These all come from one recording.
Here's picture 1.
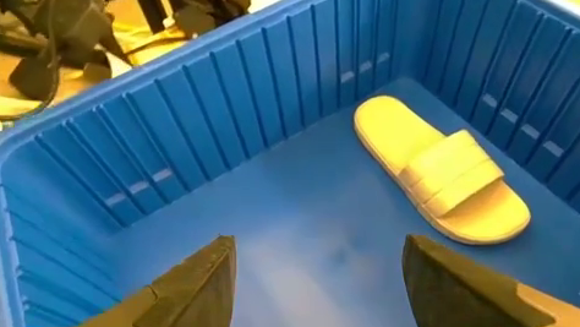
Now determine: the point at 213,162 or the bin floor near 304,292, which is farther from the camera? The point at 213,162
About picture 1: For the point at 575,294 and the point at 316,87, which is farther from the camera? The point at 316,87
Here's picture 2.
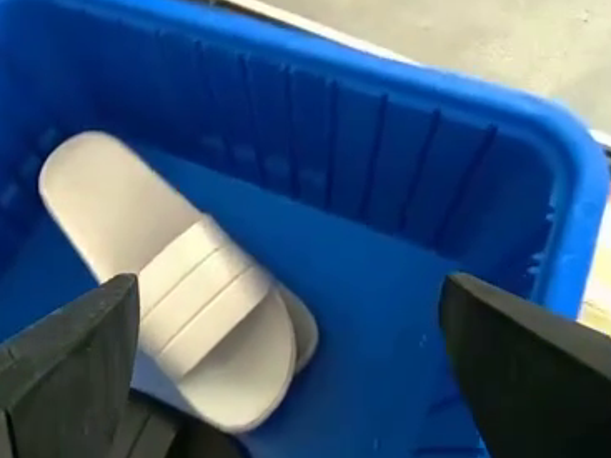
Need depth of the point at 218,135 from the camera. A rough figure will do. 0.43m
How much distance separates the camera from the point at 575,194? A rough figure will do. 0.29m
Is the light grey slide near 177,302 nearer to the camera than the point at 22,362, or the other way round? The point at 22,362
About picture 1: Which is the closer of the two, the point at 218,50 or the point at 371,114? The point at 218,50
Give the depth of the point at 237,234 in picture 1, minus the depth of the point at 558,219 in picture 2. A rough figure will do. 0.19m
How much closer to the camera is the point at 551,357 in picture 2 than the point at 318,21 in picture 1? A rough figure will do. 0.38m
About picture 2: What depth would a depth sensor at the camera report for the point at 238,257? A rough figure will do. 0.37m
